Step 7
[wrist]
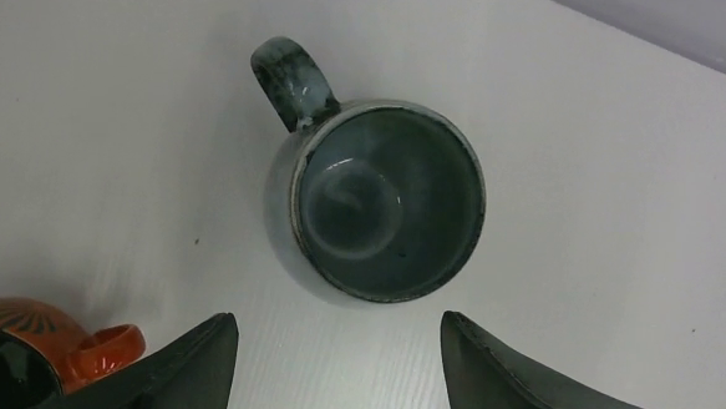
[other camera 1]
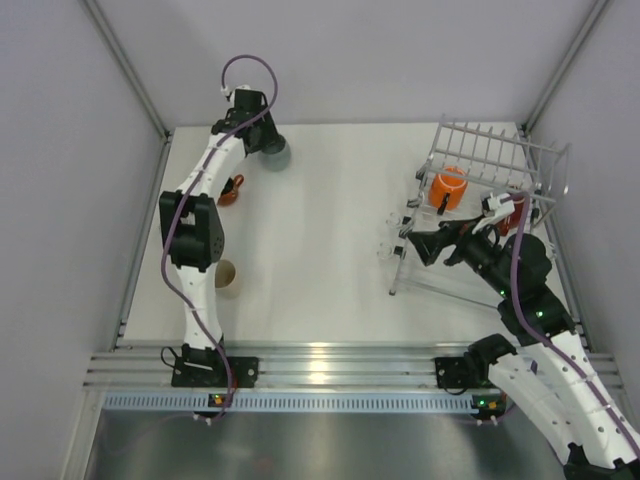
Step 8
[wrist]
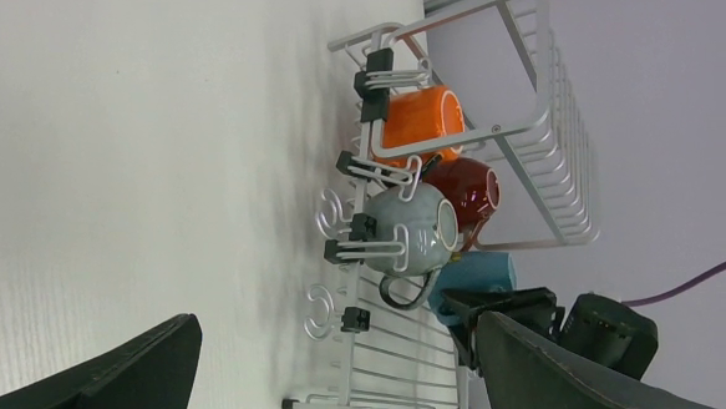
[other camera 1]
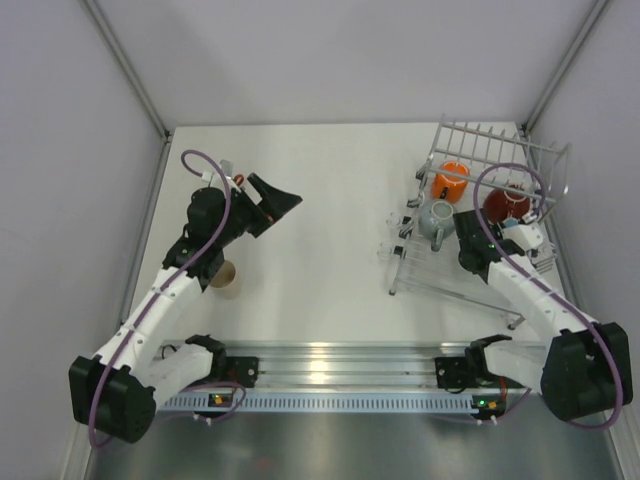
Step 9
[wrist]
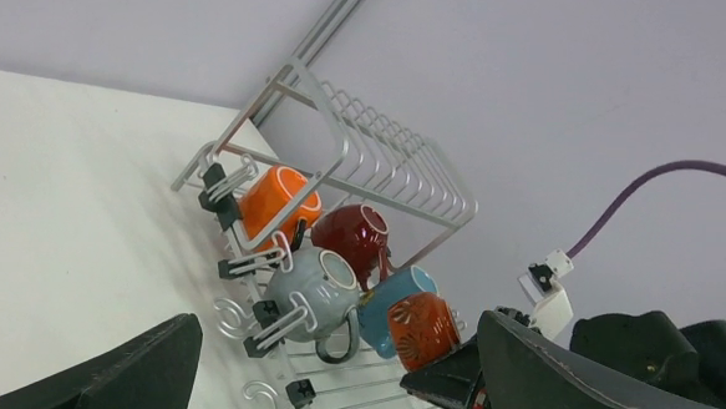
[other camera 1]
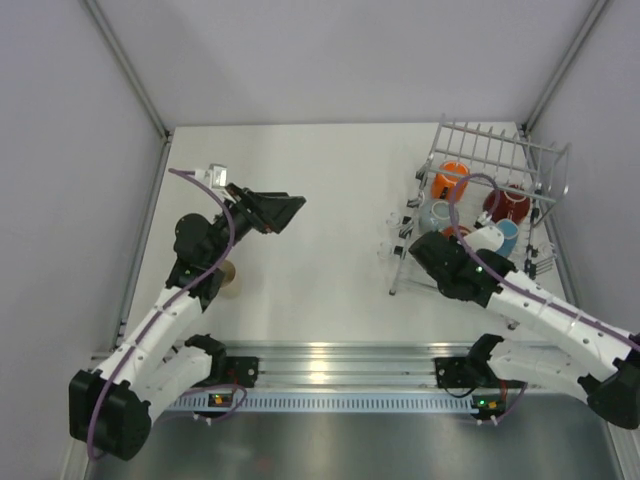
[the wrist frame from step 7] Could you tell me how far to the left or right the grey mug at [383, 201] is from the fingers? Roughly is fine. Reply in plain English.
The lateral move that lines the hand up with the grey mug at [383, 201] is 1 in to the right.
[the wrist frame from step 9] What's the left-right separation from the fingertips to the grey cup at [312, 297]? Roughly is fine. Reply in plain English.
The sideways correction needed to align the end effector with the grey cup at [312, 297] is 1 in to the left.
